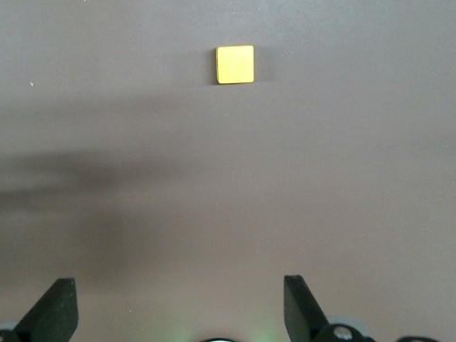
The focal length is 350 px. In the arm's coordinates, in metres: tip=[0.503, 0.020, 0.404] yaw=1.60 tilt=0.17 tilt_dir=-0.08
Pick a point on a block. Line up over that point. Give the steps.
Block: pixel (234, 60)
Where the gripper would land: (198, 118)
Gap right in the image ≈ 0.052 m
Gap up in the image ≈ 0.089 m
Image right, in the arm's axes = (cos(yaw), sin(yaw)) = (cos(1.60), sin(1.60)) = (-0.029, 1.000)
Image up, in the arm's axes = (-sin(yaw), cos(yaw)) = (-1.000, -0.029)
Move = gap right × image right + gap up × image up = 0.052 × (-0.029, 1.000) + 0.089 × (-1.000, -0.029) = (-0.091, 0.049) m
Target = tip + move = (0.503, 0.020) + (-0.091, 0.049) = (0.412, 0.069) m
Length of the move = √((-0.091)² + 0.049²) = 0.103 m
Lined up already (within 0.02 m)? 0.103 ≥ 0.02, so no
